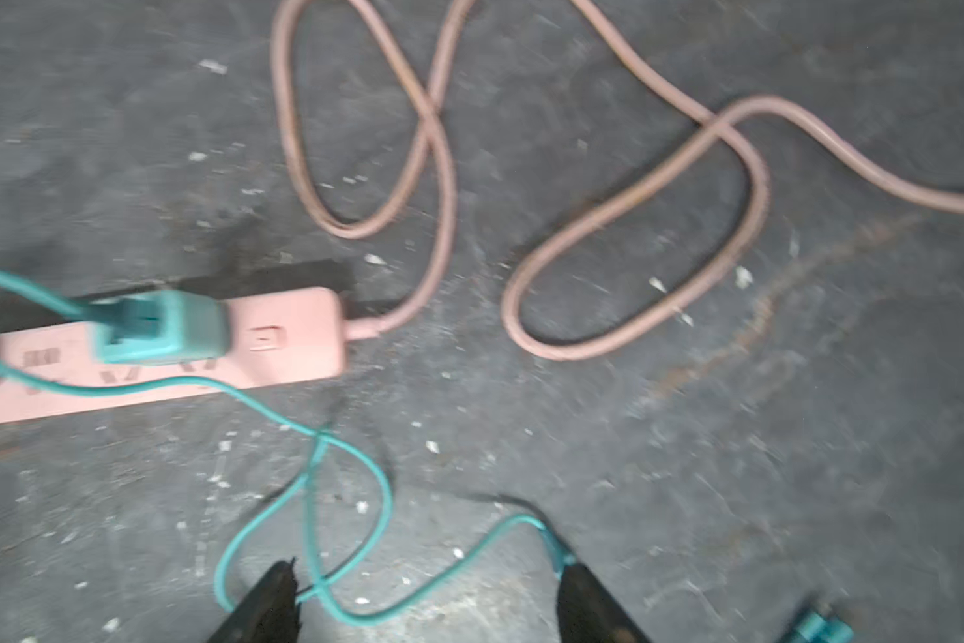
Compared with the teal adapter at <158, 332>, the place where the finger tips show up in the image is lower.
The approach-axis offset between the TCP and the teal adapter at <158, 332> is 3.8 inches.
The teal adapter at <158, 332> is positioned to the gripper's left.
